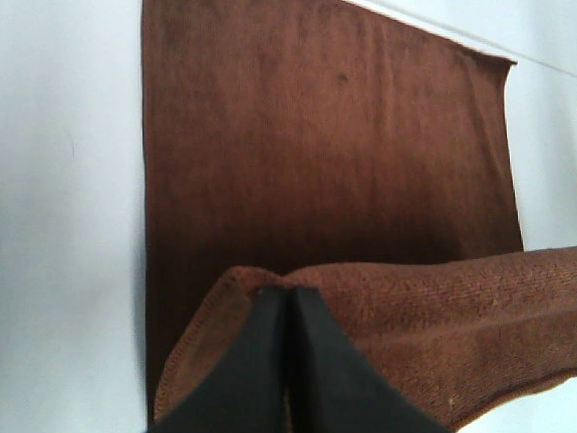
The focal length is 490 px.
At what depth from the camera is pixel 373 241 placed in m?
0.326

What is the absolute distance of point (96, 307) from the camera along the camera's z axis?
22.6 centimetres

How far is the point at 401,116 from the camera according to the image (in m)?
0.357

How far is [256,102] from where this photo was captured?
28.5 centimetres

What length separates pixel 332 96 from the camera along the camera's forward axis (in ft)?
1.049

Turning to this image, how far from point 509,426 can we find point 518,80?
29.5 centimetres

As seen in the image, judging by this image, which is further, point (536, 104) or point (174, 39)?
point (536, 104)

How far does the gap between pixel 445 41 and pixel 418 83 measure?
0.055m

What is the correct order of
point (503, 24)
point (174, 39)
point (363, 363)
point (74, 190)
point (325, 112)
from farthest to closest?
point (503, 24) > point (325, 112) > point (174, 39) > point (74, 190) > point (363, 363)

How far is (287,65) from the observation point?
30.1 cm

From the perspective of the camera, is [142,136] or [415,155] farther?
[415,155]

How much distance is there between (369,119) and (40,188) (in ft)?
0.693

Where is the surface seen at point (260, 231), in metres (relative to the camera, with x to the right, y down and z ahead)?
(-0.016, 0.008, 0.277)

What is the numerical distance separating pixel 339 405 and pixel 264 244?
0.676ft

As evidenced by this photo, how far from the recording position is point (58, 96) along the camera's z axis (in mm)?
223

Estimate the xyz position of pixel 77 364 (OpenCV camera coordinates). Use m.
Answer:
(-0.091, 0.064, 0.219)

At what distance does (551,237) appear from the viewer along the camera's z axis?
45.8 cm

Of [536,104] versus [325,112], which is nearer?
[325,112]

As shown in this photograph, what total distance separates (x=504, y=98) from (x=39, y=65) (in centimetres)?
37.5

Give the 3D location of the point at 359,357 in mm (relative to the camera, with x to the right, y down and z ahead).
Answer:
(12, 24, 88)

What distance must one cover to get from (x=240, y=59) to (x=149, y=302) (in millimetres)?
144

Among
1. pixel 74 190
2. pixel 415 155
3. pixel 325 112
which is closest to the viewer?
pixel 74 190

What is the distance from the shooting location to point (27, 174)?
21.4 cm
